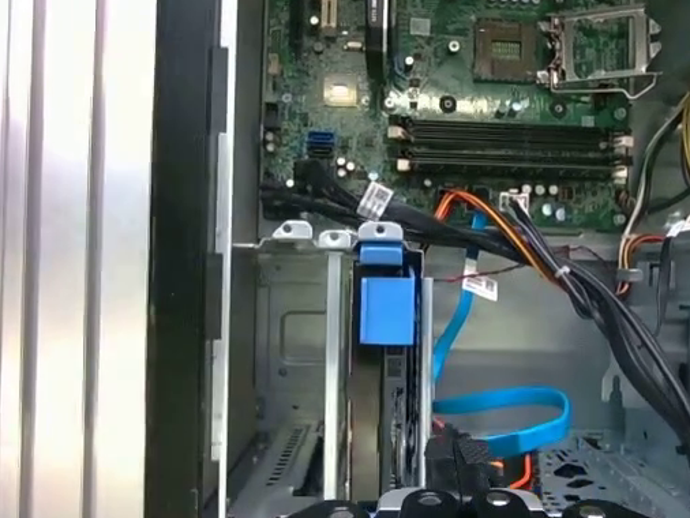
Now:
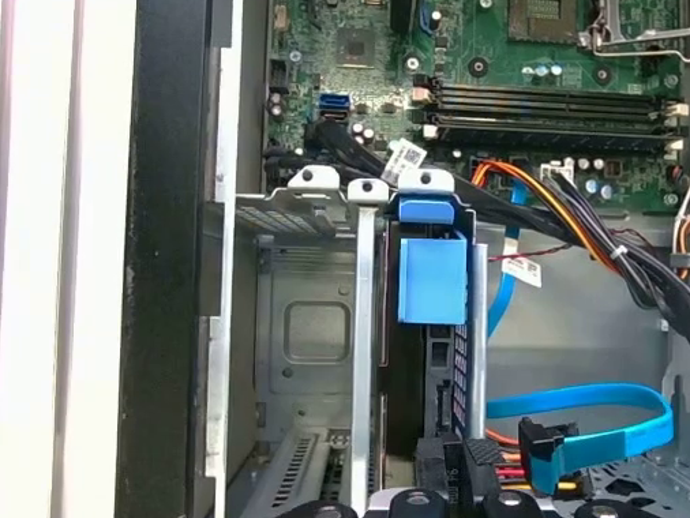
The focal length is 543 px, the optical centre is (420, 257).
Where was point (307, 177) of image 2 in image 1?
[287, 230]
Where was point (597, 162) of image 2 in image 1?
[552, 189]
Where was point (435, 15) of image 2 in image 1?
[408, 60]
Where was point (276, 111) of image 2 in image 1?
[270, 147]
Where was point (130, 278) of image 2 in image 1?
[152, 313]
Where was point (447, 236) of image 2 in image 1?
[401, 272]
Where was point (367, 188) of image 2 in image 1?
[334, 238]
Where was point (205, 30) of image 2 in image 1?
[206, 123]
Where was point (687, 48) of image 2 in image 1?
[634, 85]
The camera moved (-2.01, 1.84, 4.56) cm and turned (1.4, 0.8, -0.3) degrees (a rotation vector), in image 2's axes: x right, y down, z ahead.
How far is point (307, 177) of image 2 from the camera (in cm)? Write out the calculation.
Match in image 1: (287, 230)
Lens distortion: small
Without the rotation = (287, 230) rotated by (-1.4, -0.8, 0.3) degrees = (279, 242)
Parallax in y = 242 - 177 = 65 px
Pixels from centre = 242 - 257 = -15 px
Depth = (focal length * move down - pixels from centre * move ahead) / parallax = (543 * 1.84 - (-15) * 4.56) / 65 = (999.12 - (-68.4)) / 65 = 1067.52 / 65 = 16.4 cm
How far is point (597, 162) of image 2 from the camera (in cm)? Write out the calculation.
Match in image 1: (552, 189)
Lens distortion: small
Without the rotation = (552, 189) rotated by (-1.4, -0.8, 0.3) degrees = (544, 203)
Parallax in x = 544 - 597 = -53 px
Pixels from centre = 544 - 420 = 124 px
Depth = (focal length * move right - pixels from centre * move ahead) / parallax = (543 * (-2.01) - 124 * 4.56) / (-53) = (-1091.43 - 565.44) / (-53) = -1656.87 / (-53) = 31.3 cm
